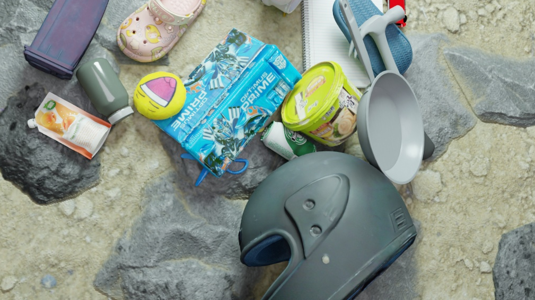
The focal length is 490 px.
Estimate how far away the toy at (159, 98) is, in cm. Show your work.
Edges: (133, 95), (186, 95)
Physical size: about 9.2 cm
Size in the image = 186 - 133 = 53 px
Depth = focal length * physical size / size in the image = 490 * 9.2 / 53 = 85.1 cm
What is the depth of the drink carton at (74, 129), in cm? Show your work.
Edges: (37, 108), (103, 143)
Physical size: about 12.7 cm
Size in the image = sqrt((103 - 37)^2 + (143 - 108)^2) = 75 px
Depth = focal length * physical size / size in the image = 490 * 12.7 / 75 = 83.0 cm
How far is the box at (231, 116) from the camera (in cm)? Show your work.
Edges: (270, 44), (184, 157)
Physical size: about 25.3 cm
Size in the image = sqrt((270 - 184)^2 + (157 - 44)^2) = 142 px
Depth = focal length * physical size / size in the image = 490 * 25.3 / 142 = 87.3 cm
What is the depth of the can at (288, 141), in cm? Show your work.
Edges: (270, 123), (315, 152)
Physical size: about 9.8 cm
Size in the image = sqrt((315 - 270)^2 + (152 - 123)^2) = 54 px
Depth = focal length * physical size / size in the image = 490 * 9.8 / 54 = 88.9 cm
